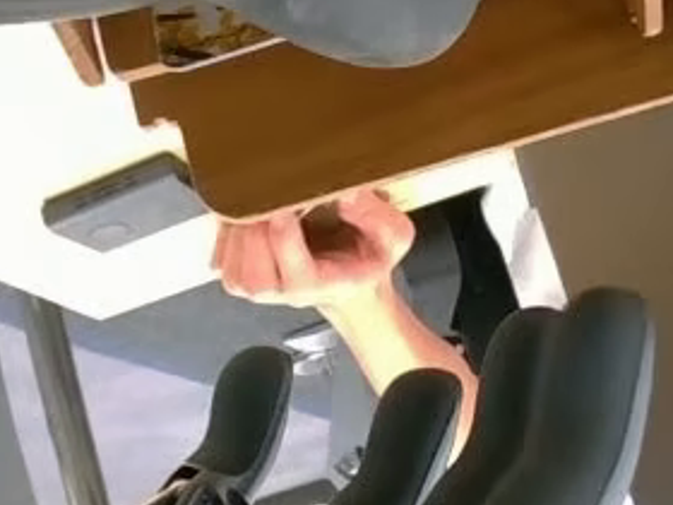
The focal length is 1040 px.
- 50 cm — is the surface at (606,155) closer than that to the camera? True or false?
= True.
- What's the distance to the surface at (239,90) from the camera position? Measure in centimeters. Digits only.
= 18.6
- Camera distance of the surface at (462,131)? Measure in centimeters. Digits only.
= 17.9
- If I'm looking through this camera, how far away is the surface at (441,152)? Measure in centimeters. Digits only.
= 17.8
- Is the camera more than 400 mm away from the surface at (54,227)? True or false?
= True.
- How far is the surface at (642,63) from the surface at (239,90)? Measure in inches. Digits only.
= 2.7
